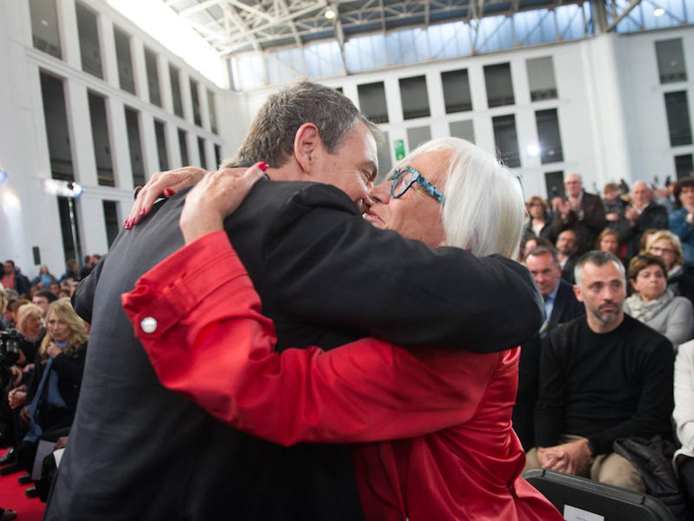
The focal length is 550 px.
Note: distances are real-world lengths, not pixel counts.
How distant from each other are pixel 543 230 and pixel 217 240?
7.45 metres

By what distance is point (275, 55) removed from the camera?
84.2 ft

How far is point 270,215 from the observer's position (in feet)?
3.56

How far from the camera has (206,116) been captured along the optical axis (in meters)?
24.7

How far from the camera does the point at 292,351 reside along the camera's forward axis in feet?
3.53

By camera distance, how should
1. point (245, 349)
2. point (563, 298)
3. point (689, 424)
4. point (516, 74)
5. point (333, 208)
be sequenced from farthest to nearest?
point (516, 74) > point (563, 298) > point (689, 424) > point (333, 208) > point (245, 349)

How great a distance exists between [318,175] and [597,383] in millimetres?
2653

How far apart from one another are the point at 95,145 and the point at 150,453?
18984 millimetres

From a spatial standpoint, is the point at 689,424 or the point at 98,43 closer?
the point at 689,424

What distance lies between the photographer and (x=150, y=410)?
1.07 meters

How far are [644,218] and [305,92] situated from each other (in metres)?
6.68

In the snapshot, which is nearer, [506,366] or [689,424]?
[506,366]

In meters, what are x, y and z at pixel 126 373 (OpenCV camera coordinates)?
(-0.43, 0.22, 1.09)

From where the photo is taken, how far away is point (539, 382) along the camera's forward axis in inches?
146

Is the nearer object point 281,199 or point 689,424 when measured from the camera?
point 281,199

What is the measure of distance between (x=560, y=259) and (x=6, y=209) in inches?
497

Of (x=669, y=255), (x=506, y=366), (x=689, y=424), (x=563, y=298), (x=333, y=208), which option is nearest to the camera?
(x=333, y=208)

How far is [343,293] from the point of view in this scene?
40.4 inches

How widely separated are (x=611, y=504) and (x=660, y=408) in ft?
4.98

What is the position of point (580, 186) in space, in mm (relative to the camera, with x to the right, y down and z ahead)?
(3194, -1015, 7467)

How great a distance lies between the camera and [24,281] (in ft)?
39.1

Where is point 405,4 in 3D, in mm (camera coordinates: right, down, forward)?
(2499, -10875, 23454)

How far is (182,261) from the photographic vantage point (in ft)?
3.37
